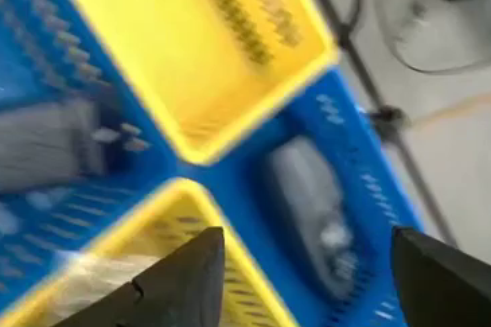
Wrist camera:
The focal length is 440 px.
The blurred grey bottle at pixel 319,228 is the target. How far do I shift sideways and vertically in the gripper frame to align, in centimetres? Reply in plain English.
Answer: To line the gripper up with the blurred grey bottle at pixel 319,228 in its own frame, it should move 2 cm right and 6 cm down.
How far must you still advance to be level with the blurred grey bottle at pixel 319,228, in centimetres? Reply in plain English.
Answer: Depth-wise, along the approach, the blurred grey bottle at pixel 319,228 lies in front of the fingers by 12 cm.
